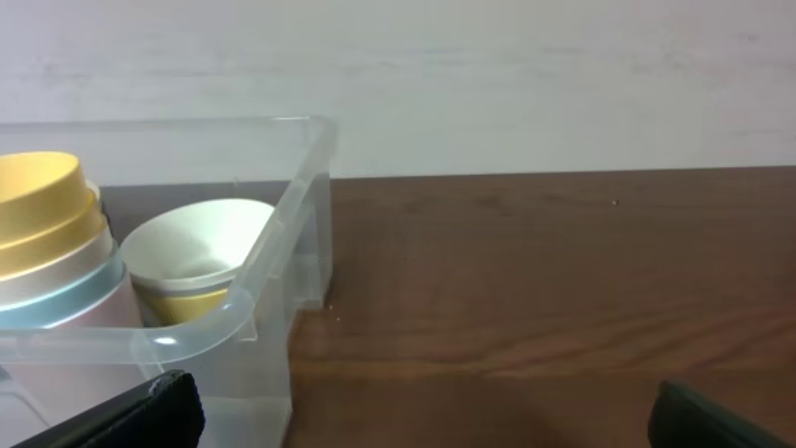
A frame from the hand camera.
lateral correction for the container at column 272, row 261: left
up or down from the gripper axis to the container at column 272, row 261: down
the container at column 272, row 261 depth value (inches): 8.4
